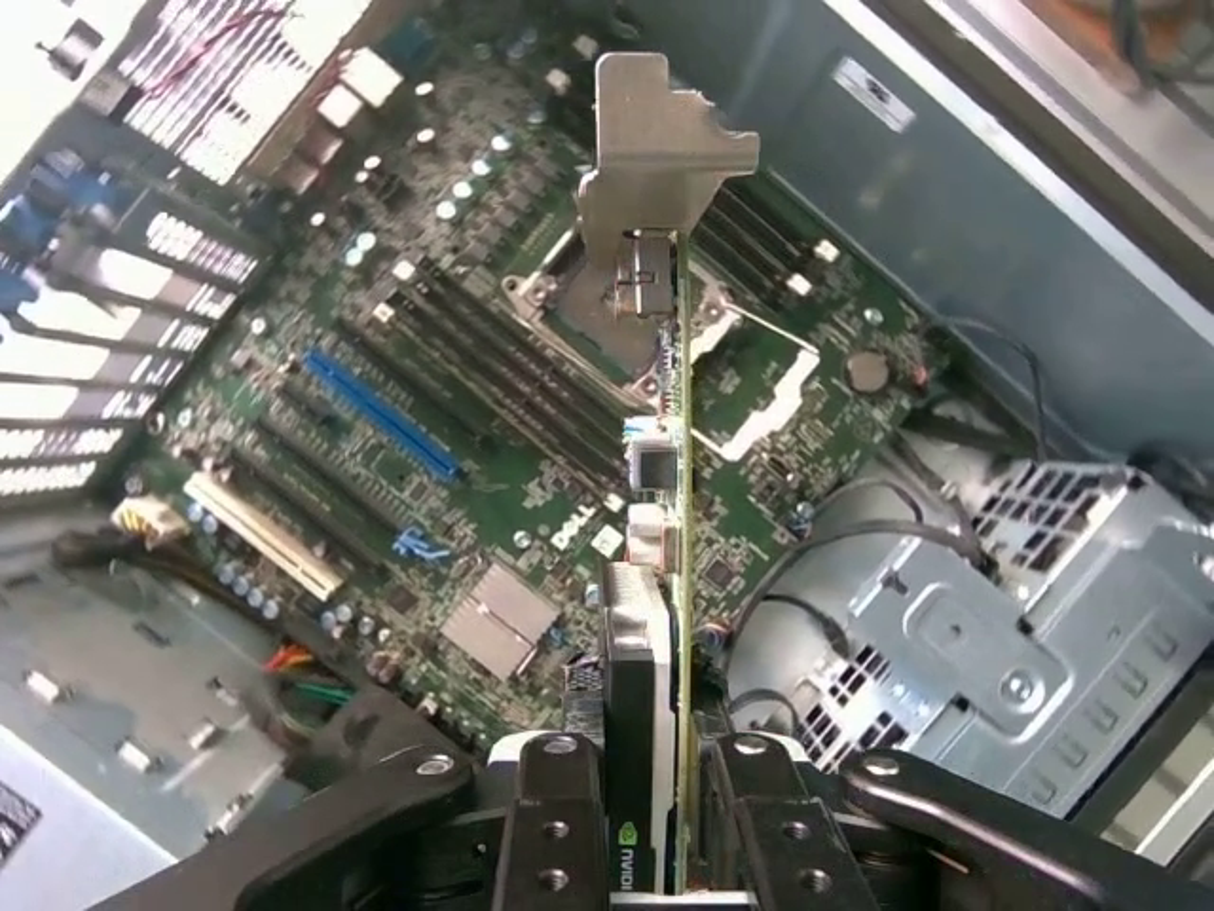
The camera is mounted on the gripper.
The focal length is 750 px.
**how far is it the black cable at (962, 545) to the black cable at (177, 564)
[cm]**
35.5 cm

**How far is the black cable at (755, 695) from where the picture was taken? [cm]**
36.6 cm

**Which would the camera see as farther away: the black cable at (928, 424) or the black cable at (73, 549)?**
the black cable at (928, 424)

